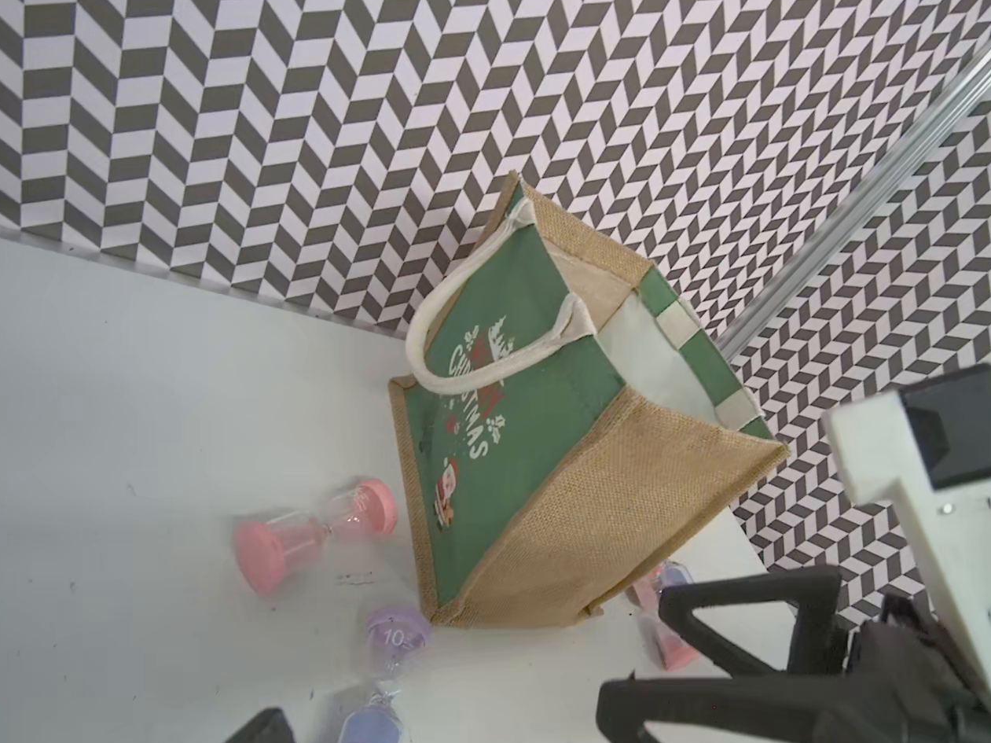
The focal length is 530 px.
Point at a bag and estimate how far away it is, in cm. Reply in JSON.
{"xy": [581, 443], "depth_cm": 30.9}
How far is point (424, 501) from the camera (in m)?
0.45
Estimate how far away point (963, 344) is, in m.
0.65
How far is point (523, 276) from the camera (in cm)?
37.0
